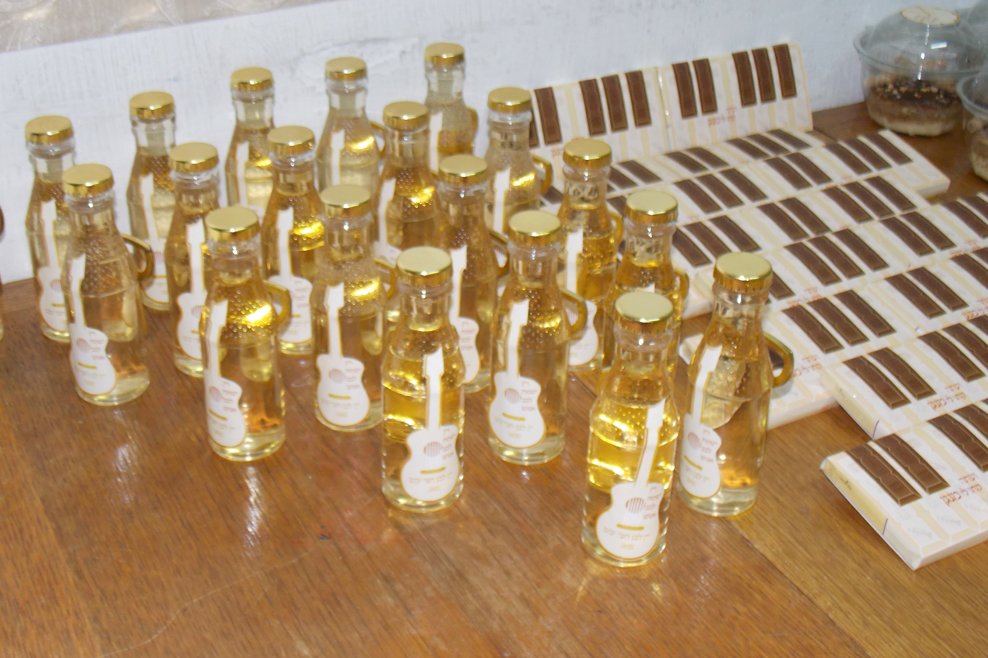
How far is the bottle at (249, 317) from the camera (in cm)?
70.7
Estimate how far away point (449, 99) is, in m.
0.920
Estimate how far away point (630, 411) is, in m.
0.613
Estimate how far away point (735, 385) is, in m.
0.646
